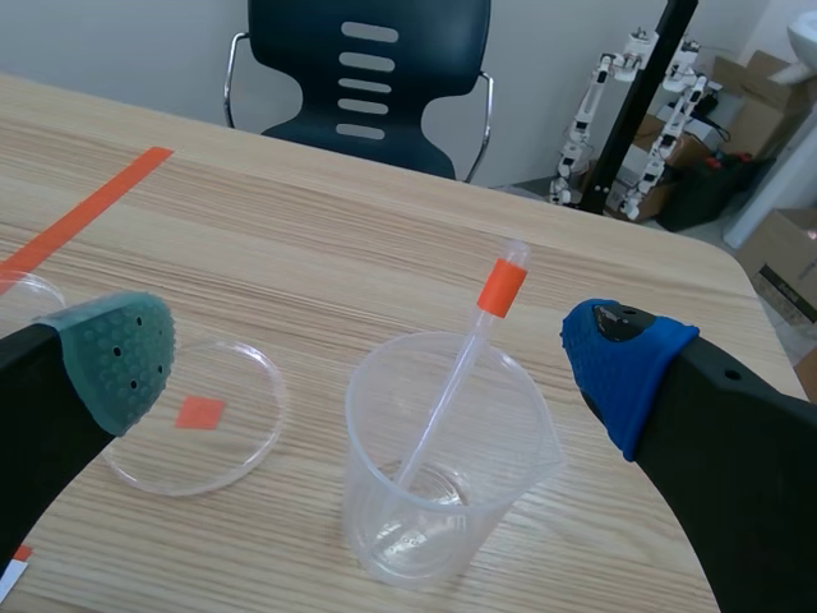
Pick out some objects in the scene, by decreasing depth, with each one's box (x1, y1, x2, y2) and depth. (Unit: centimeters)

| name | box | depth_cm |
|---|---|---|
| cardboard box | [606, 115, 711, 222] | 178.6 |
| cardboard box | [712, 51, 817, 160] | 174.2 |
| cardboard box | [737, 209, 817, 327] | 165.8 |
| dark blue chair | [223, 0, 494, 183] | 101.7 |
| orange tape strip | [0, 147, 172, 273] | 32.3 |
| clear petri dish | [0, 272, 66, 337] | 30.0 |
| clear petri dish | [102, 341, 286, 497] | 26.8 |
| orange tape strip | [175, 396, 226, 430] | 26.5 |
| clear plastic beaker | [343, 333, 563, 587] | 20.4 |

